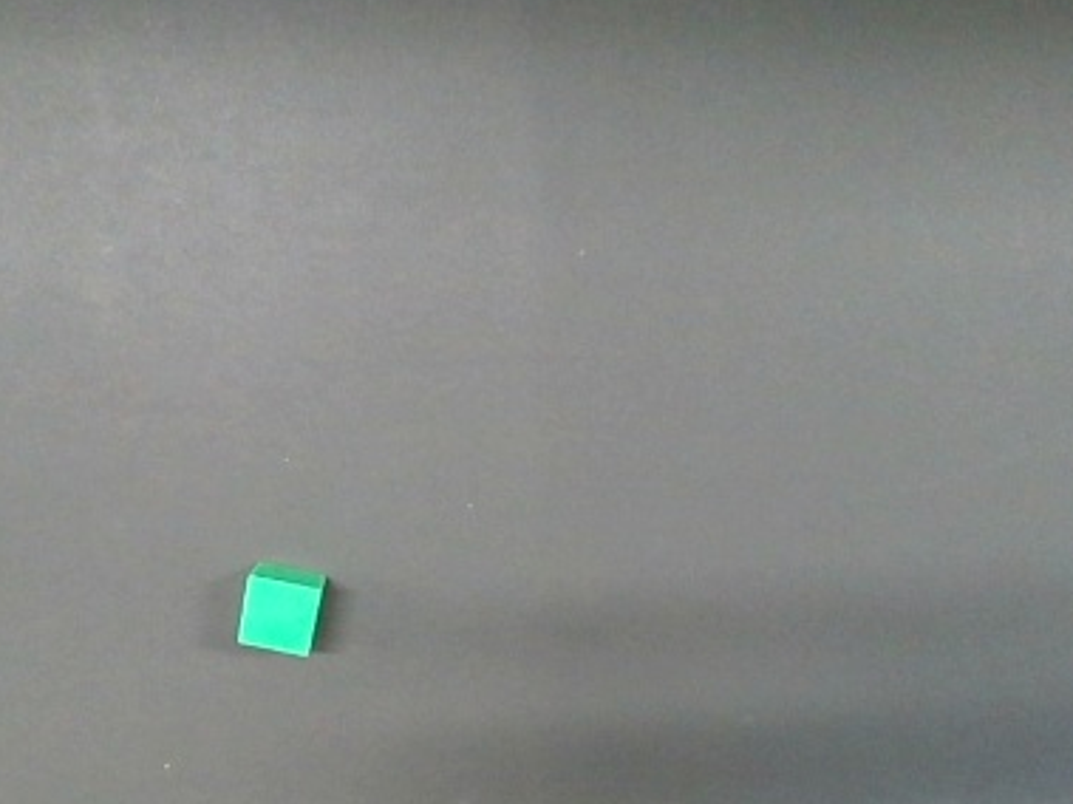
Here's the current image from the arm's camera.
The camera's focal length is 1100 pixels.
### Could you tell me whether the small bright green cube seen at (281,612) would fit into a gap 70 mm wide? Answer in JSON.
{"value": true}

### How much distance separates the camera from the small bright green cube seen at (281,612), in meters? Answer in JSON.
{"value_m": 0.564}

